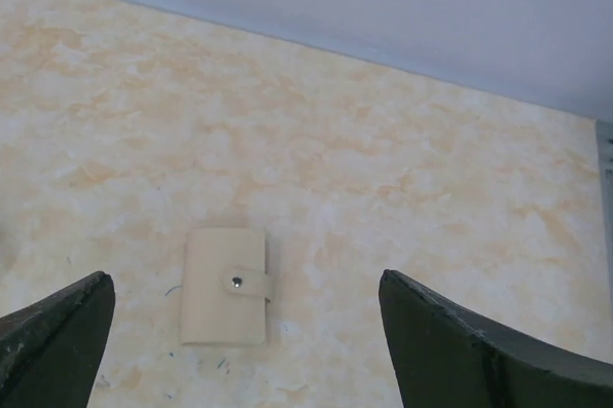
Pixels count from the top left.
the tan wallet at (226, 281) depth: 15 inches
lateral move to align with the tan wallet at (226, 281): 1 inch left
